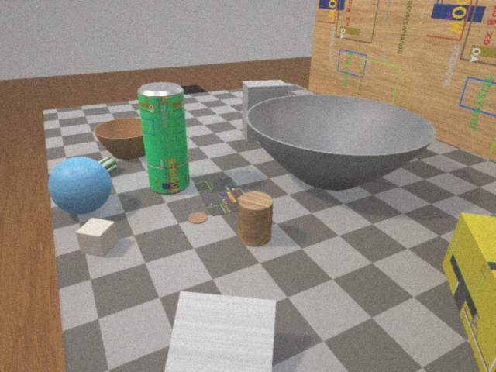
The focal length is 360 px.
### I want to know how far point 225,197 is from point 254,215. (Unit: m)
0.113

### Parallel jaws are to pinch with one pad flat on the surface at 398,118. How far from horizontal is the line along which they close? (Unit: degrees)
29

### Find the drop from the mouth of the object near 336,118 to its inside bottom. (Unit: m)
0.082

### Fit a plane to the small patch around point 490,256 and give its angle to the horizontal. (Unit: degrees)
1

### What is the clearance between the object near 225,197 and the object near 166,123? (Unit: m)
0.007

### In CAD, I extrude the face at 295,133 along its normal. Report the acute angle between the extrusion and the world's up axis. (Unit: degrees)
45

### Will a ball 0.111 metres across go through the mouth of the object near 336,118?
Yes.

